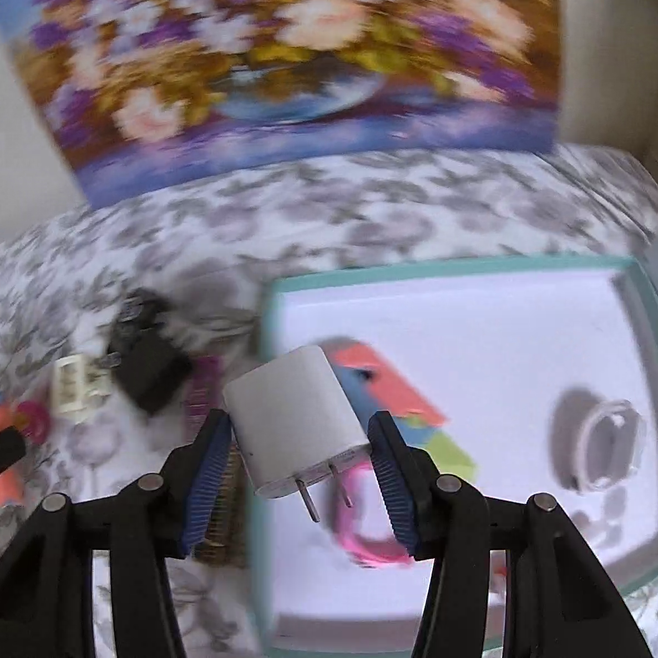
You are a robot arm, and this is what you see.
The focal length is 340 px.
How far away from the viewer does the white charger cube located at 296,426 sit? The depth is 10.3 centimetres.
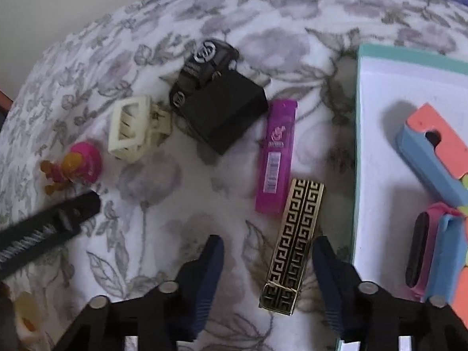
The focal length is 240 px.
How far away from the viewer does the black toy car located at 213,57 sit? The depth is 17.2 centimetres.
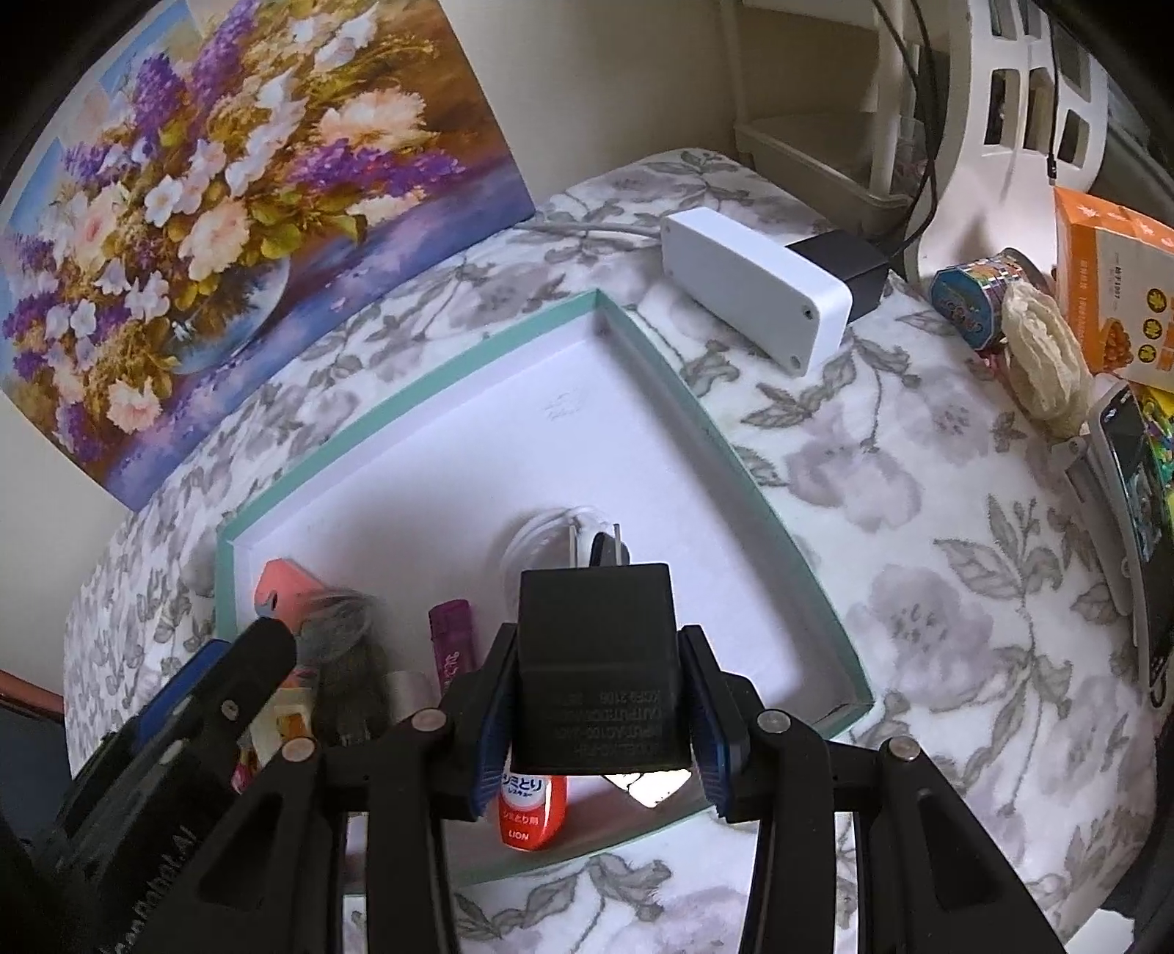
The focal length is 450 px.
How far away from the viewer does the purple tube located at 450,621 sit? The depth is 18.7 centimetres.
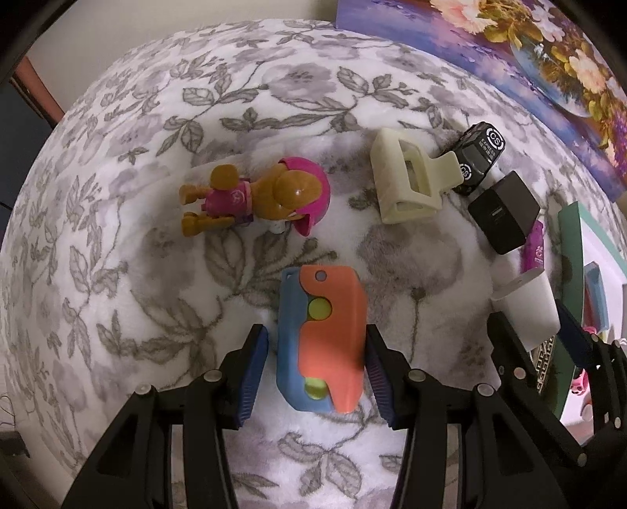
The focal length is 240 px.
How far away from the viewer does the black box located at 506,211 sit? The depth is 11.0 centimetres.
